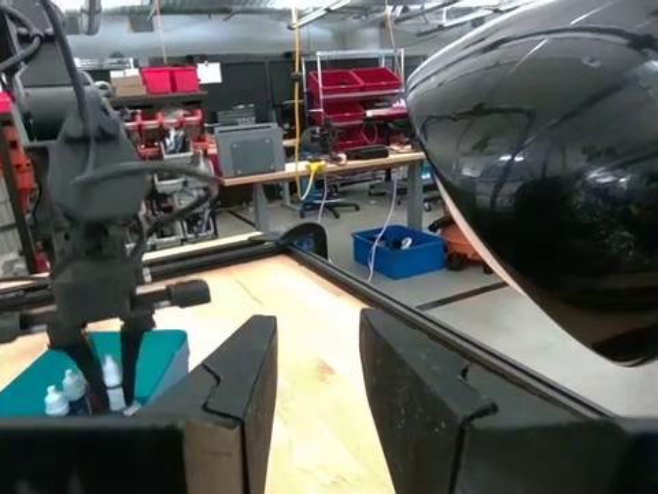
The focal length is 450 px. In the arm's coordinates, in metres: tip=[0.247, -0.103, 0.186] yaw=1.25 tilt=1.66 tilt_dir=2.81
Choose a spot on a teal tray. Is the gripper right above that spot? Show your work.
Teal tray: pixel (162, 364)
Spot straight below the gripper: below the image
Error right in the image: about -0.139 m
Error up in the image: about 0.296 m
Image right, in the arm's axes = (cos(yaw), sin(yaw)) = (cos(1.25), sin(1.25)) = (0.315, 0.949)
Image up, in the arm's axes = (-sin(yaw), cos(yaw)) = (-0.949, 0.315)
Move = error right * image right + error up * image up = -0.139 * (0.315, 0.949) + 0.296 * (-0.949, 0.315) = (-0.325, -0.039) m
Goal = tip + move = (0.247, -0.103) + (-0.325, -0.039) = (-0.078, -0.142) m
Distance to move = sqrt((-0.325)^2 + (-0.039)^2) = 0.327 m
Lined up (within 0.02 m)? 0.327 >= 0.02, so no
